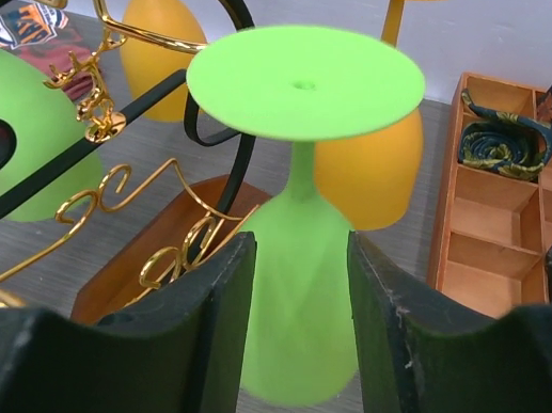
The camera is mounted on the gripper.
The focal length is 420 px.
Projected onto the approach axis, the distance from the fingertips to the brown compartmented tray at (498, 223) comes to 17.2 centimeters.
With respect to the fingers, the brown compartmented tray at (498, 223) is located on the right.
